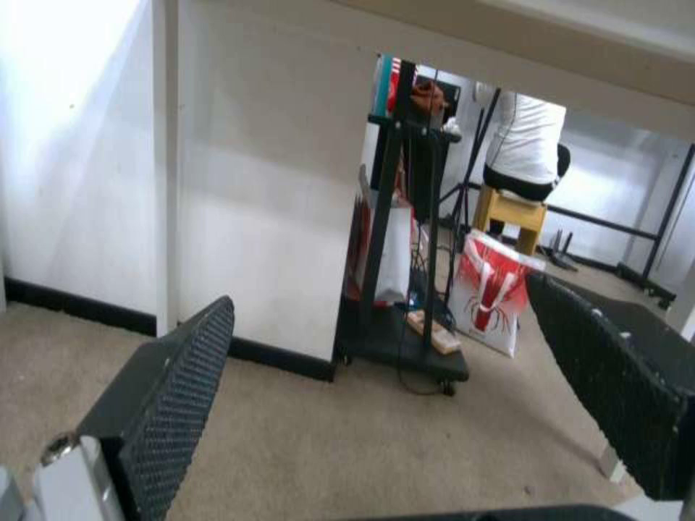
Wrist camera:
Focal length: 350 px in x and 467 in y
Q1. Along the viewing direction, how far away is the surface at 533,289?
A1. ~11.5 centimeters

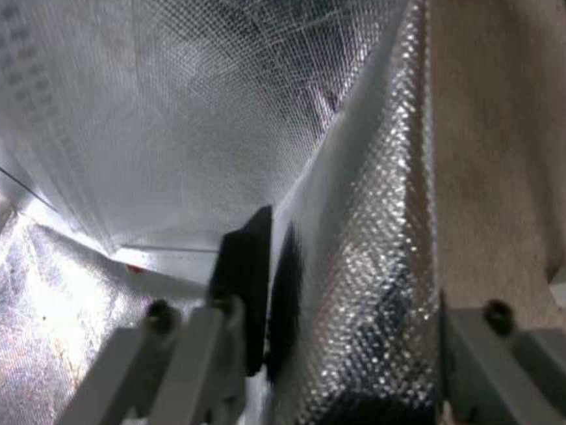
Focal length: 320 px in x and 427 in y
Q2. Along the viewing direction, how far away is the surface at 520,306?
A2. ~44.9 centimeters

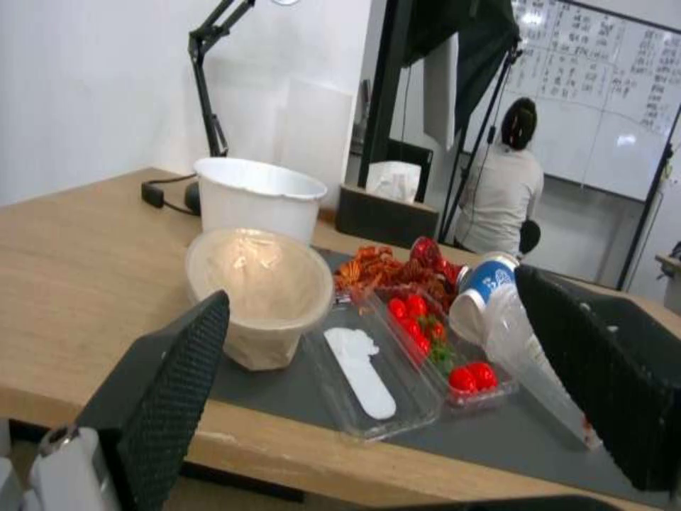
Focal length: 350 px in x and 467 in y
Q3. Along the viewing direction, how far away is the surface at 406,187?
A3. ~79.7 centimeters

